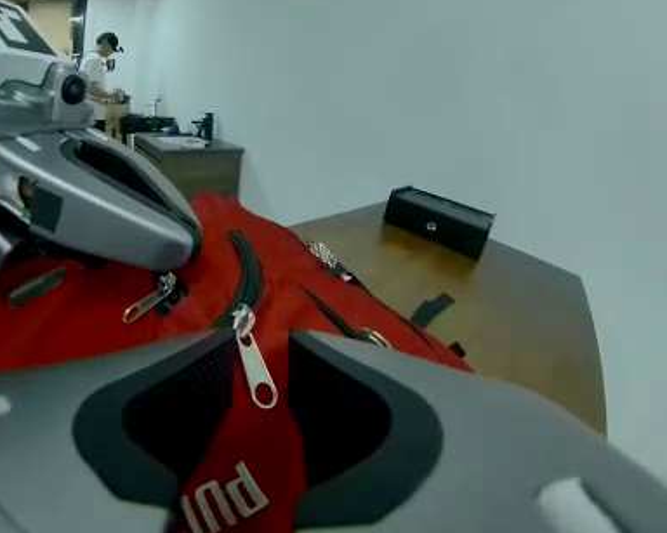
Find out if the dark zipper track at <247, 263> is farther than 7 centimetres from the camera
yes
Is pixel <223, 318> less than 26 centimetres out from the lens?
yes
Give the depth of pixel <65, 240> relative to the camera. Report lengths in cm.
7.3 centimetres
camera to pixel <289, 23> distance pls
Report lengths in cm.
84.9 centimetres
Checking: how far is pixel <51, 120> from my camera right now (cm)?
7.1 centimetres
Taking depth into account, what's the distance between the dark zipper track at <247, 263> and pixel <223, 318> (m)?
0.039 metres
